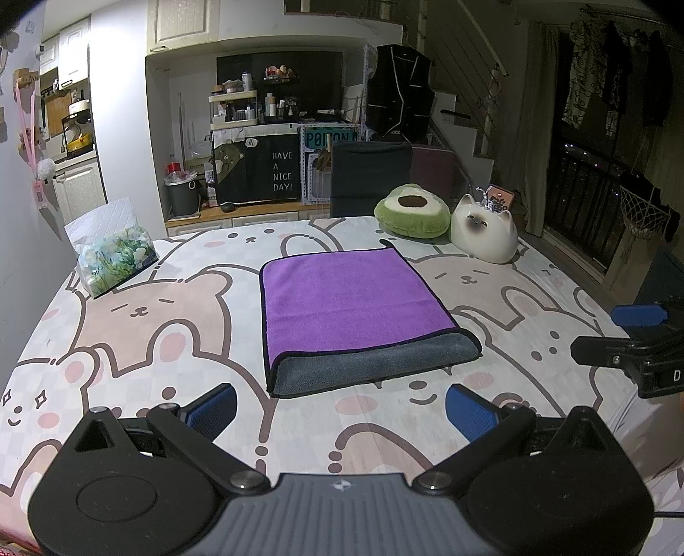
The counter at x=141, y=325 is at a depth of 0.45 m.
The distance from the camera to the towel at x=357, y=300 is 0.52 m.
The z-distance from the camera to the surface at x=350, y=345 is 0.44 m.
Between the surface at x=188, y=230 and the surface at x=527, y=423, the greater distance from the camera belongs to the surface at x=188, y=230.
